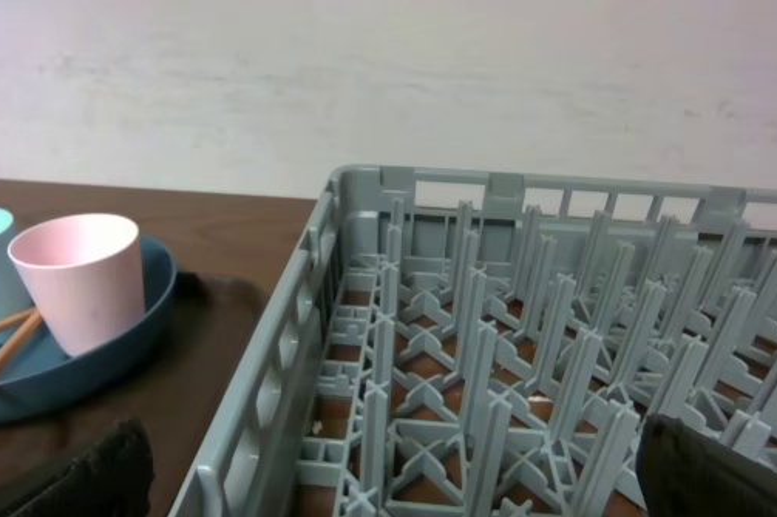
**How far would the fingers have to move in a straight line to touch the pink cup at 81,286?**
roughly 27.3 centimetres

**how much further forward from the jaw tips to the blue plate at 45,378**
roughly 15.6 centimetres

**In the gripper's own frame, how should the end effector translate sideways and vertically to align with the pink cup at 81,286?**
18.2 centimetres left / 5.8 centimetres down

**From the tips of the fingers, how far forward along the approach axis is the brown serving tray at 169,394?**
roughly 19.3 centimetres

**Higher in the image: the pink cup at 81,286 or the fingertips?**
the pink cup at 81,286

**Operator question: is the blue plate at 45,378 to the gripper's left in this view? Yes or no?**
yes

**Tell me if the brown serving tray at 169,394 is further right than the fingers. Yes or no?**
no

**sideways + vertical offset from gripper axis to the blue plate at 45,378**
19.0 centimetres left / 9.7 centimetres down

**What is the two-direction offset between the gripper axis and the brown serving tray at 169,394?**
14.2 centimetres left / 13.6 centimetres down

